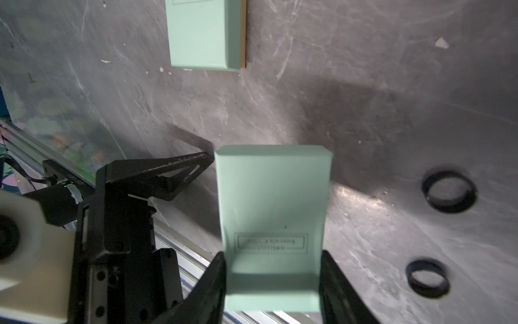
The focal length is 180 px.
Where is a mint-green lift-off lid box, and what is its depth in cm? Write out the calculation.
Position in the image: (272, 179)
Opposite edges: (221, 227), (323, 228)
Apparent size = sqrt((323 - 221)**2 + (228 - 227)**2) = 102 px
Actual size ~ 5.0 cm
Depth = focal length * actual size / apparent size = 180 * 5.0 / 102 = 8.8 cm
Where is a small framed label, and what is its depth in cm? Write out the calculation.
Position in the image: (276, 243)
Opposite edges: (234, 242), (307, 243)
Apparent size = sqrt((307 - 234)**2 + (243 - 242)**2) = 73 px
Actual size ~ 3.6 cm
Depth = focal length * actual size / apparent size = 180 * 3.6 / 73 = 8.9 cm
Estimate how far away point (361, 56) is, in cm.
11.0
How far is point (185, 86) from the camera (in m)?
0.170
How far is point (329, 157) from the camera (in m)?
0.082
